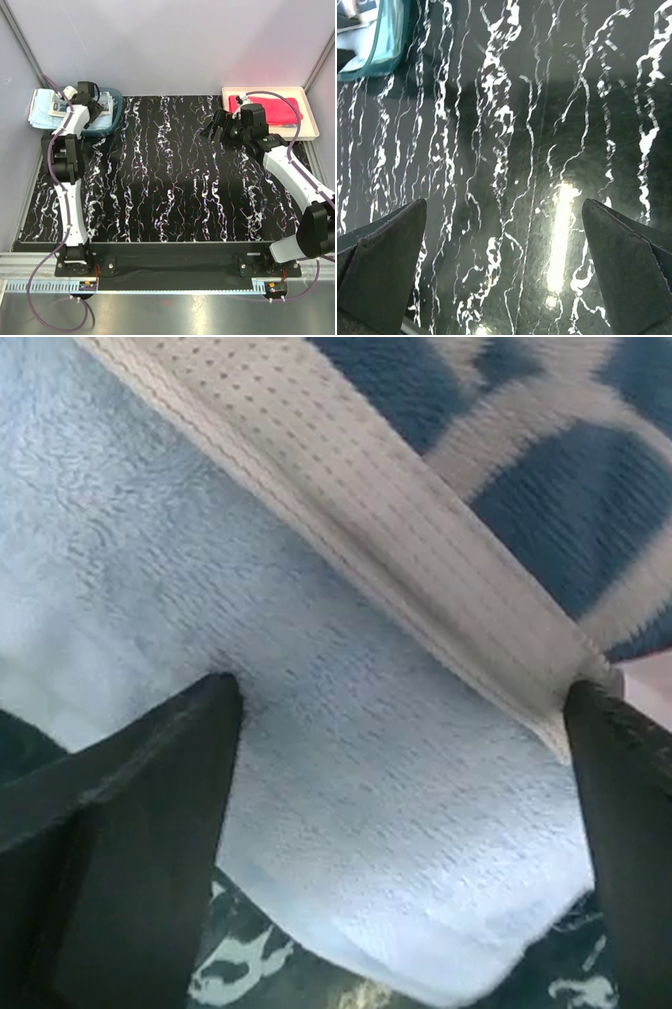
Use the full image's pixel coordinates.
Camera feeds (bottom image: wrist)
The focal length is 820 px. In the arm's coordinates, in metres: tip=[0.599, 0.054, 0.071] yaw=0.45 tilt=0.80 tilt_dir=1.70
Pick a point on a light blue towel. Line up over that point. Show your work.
Light blue towel: at (55, 513)
Where the gripper would land: (402, 710)
Error right in the image: about -0.059 m
Error up in the image: about 0.035 m
Image right, in the arm's axes = (cos(yaw), sin(yaw)) = (cos(0.45), sin(0.45)) = (0.900, 0.435)
Image up, in the arm's axes = (-sin(yaw), cos(yaw)) = (-0.435, 0.900)
Move = error right * image right + error up * image up = -0.059 * (0.900, 0.435) + 0.035 * (-0.435, 0.900) = (-0.068, 0.006) m
Target = tip + move = (0.599, 0.054) + (-0.068, 0.006) = (0.531, 0.060) m
Length of the move = sqrt((-0.068)^2 + 0.006^2) = 0.068 m
Lined up already (within 0.02 m)? 0.068 >= 0.02, so no
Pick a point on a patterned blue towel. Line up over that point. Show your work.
Patterned blue towel: at (618, 369)
Where the gripper would land: (402, 710)
Error right in the image: about 0.030 m
Error up in the image: about 0.060 m
Image right, in the arm's axes = (cos(yaw), sin(yaw)) = (cos(0.45), sin(0.45)) = (0.900, 0.435)
Image up, in the arm's axes = (-sin(yaw), cos(yaw)) = (-0.435, 0.900)
Move = error right * image right + error up * image up = 0.030 * (0.900, 0.435) + 0.060 * (-0.435, 0.900) = (0.001, 0.067) m
Target = tip + move = (0.599, 0.054) + (0.001, 0.067) = (0.600, 0.121) m
Length of the move = sqrt(0.001^2 + 0.067^2) = 0.067 m
Lined up already (within 0.02 m)? 0.067 >= 0.02, so no
